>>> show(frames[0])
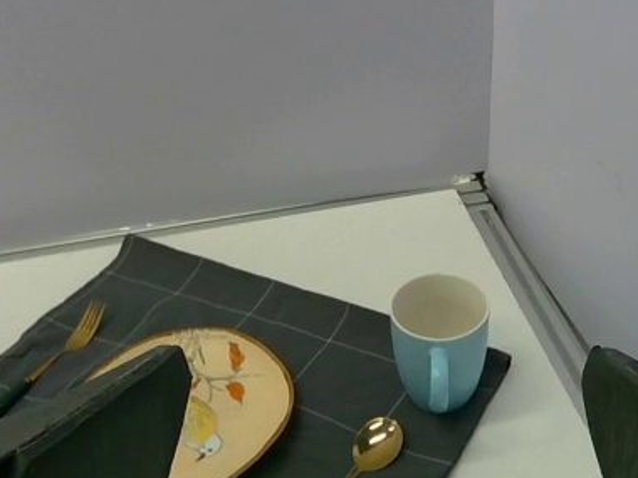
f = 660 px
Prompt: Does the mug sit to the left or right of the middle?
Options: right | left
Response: right

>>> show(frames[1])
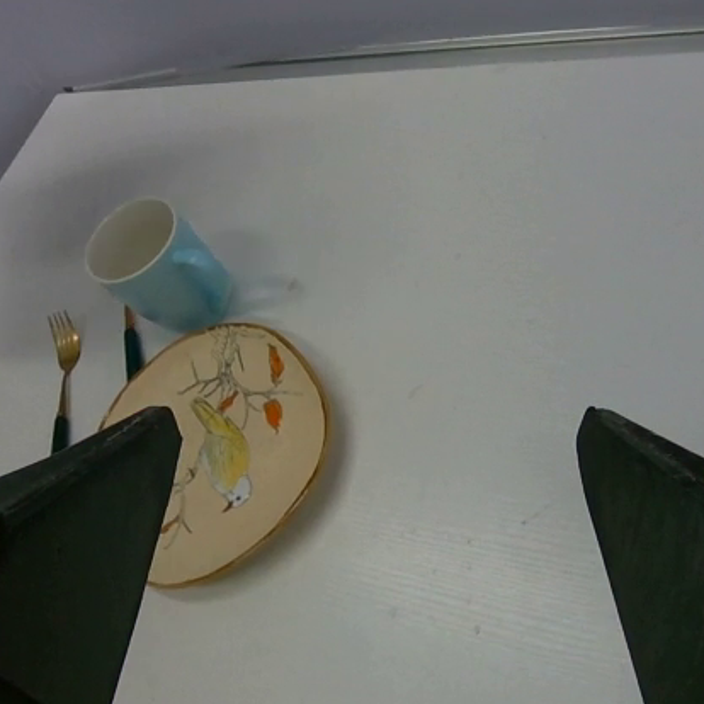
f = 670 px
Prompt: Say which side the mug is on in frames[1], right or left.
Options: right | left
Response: left

